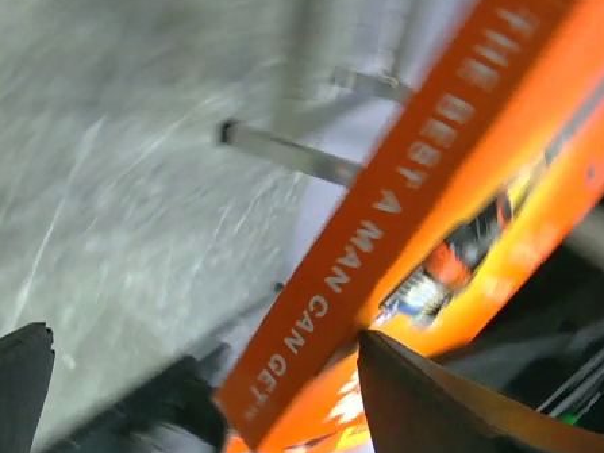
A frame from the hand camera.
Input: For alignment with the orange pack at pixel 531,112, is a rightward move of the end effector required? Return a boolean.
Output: true
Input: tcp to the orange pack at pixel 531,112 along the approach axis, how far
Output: Around 2.0 cm to go.
